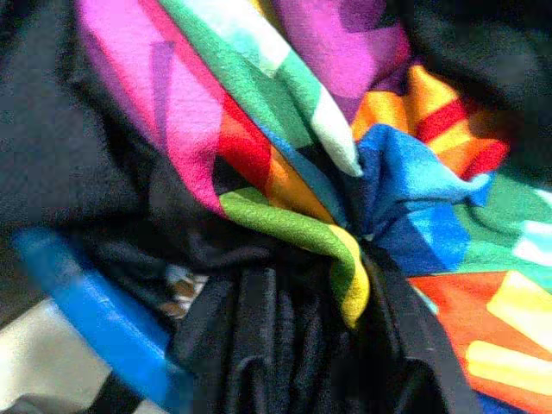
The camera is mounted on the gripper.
* **front-most of the point at (398,251), the multicoloured garment @ (258,147):** The multicoloured garment @ (258,147).
* **front-most of the point at (251,219), the point at (441,141):** The point at (251,219).
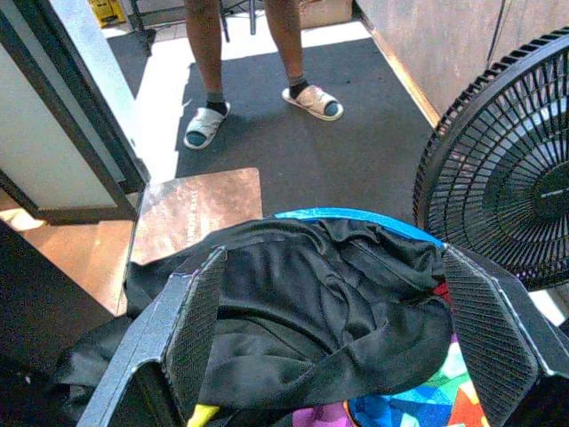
* **front-most of the point at (340,228), the black garment @ (320,302):** The black garment @ (320,302).
* **front-most of the blue laundry basket @ (356,216), the point at (457,249):** The point at (457,249).
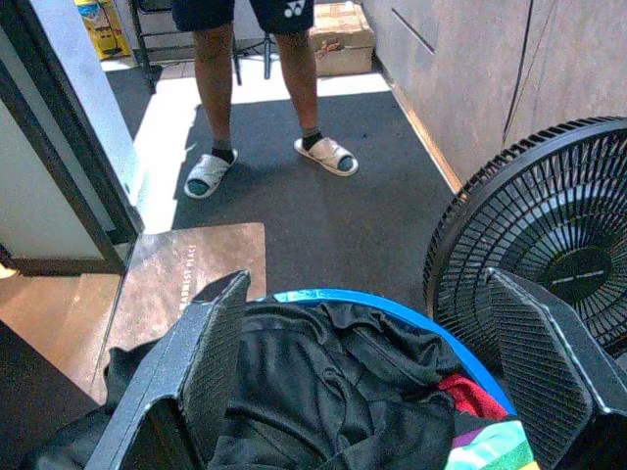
* **front-most of the black garment @ (333,393), the point at (425,125):** The black garment @ (333,393).
* **front-most of the point at (473,44), the point at (606,442):** The point at (606,442).
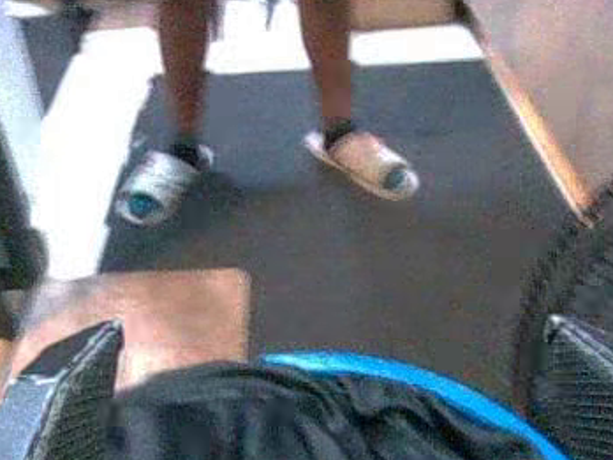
* **front-most of the point at (162,330), the point at (391,378):** The point at (391,378).
* **front-most of the point at (381,147), the point at (425,399):** The point at (425,399).
